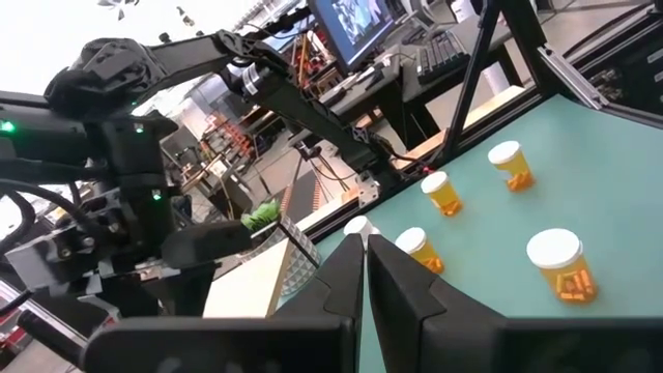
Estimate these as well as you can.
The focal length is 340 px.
If you measured from the camera, would the point at <186, 40> or the point at <377, 163> be closer? Answer in JSON.
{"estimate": "point at <186, 40>"}

If you measured from the camera, would the point at <60, 183> or the point at <193, 42> be closer? Answer in JSON.
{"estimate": "point at <60, 183>"}

If you measured from the camera, would the point at <226, 47> or the point at <432, 191> be closer? Answer in JSON.
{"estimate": "point at <226, 47>"}

Depth to the point at <546, 306>, please. I need it in cm. Answer in JSON.
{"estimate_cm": 34.4}

